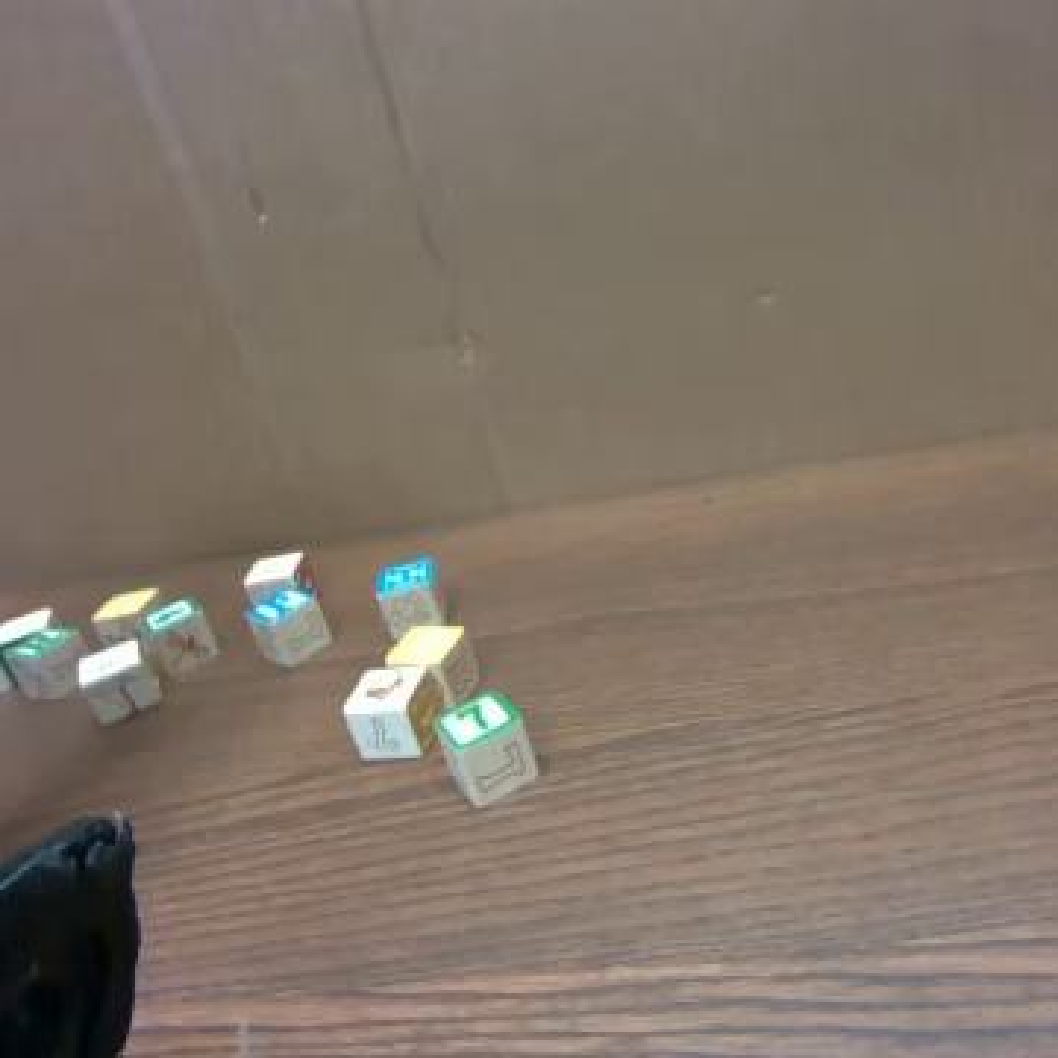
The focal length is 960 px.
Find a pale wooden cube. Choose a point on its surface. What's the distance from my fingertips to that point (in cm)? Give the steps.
Where the fingertips would meet: at (641, 874), depth ≈ 9.5 cm
Pale wooden cube: at (395, 703), depth ≈ 41.4 cm
Forward = object depth - fingertip depth = 41.4 - 9.5 = 31.9 cm
Right of the fingertips ≈ -10.8 cm
Down from the fingertips ≈ 4.3 cm
Straight-line distance = √(forward² + right² + down²) = √(31.9² + (-10.8)² + 4.3²) = 34.0 cm
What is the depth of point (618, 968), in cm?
30.3
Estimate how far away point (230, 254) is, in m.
0.588
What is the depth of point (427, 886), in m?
0.353
